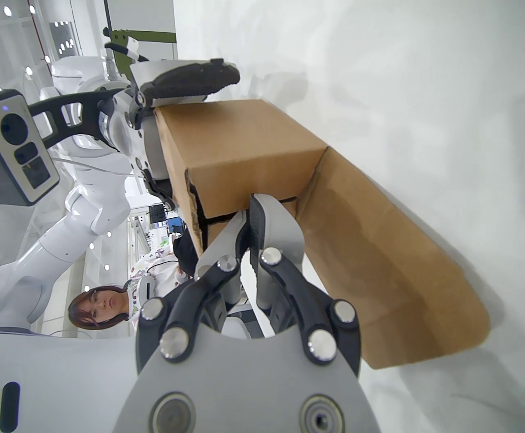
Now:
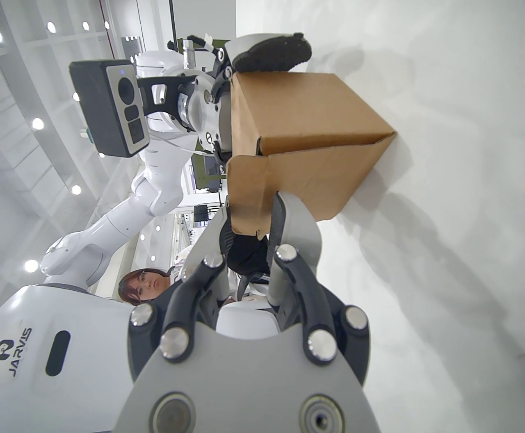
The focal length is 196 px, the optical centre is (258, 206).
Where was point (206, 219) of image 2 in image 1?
[164, 219]
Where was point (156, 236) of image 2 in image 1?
[108, 242]
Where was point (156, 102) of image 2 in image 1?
[70, 124]
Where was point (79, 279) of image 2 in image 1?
[19, 317]
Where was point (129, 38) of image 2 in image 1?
[59, 24]
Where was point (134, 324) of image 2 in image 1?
on the gripper
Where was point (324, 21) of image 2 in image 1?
[263, 35]
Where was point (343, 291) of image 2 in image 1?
hidden
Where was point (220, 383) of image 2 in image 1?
on the gripper
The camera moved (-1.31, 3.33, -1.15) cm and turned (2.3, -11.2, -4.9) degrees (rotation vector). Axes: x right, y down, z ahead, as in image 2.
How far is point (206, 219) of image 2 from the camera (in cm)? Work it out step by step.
In image 1: (164, 219)
Lens distortion: small
Corrected for the turn = (164, 219) rotated by (-2.3, 11.2, 4.9) degrees = (206, 220)
Parallax in y = 220 − 219 = 1 px, too small to triangulate
Depth ≈ 595.8 cm
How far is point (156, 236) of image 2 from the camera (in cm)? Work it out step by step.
In image 1: (108, 242)
Lens distortion: too large to triangulate
Depth ≈ 601.4 cm
